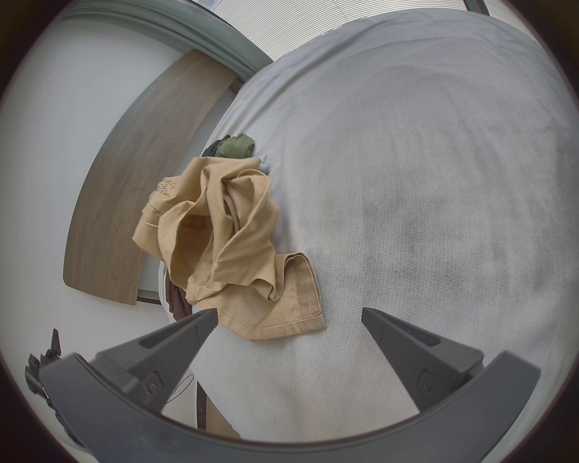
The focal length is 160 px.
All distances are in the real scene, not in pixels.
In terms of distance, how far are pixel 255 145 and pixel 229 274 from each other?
28.6cm

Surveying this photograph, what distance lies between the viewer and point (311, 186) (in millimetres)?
179

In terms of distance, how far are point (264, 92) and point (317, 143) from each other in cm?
44.5

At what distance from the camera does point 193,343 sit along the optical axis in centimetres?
6.1

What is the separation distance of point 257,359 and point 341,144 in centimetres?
27.6

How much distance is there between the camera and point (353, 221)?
0.14m

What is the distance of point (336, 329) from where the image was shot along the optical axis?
0.12 meters

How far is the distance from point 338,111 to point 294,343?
0.958ft

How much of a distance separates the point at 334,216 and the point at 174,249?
19.2 cm

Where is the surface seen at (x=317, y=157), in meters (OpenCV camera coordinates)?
(0.037, -0.093, 0.184)

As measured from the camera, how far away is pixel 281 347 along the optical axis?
0.457ft

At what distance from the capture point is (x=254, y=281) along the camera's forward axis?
6.08 inches

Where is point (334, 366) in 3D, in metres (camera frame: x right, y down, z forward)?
(0.038, 0.112, 0.103)

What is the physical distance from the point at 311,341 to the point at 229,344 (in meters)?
0.14

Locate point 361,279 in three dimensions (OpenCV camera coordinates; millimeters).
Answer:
(58, 38, 116)

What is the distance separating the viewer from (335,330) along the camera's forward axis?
4.57 inches

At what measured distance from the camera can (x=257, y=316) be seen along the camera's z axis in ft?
0.52

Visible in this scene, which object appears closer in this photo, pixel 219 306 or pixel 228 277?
pixel 228 277

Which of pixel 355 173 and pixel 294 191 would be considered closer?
pixel 355 173

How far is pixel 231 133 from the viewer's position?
0.46 metres

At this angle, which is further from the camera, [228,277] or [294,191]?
[294,191]
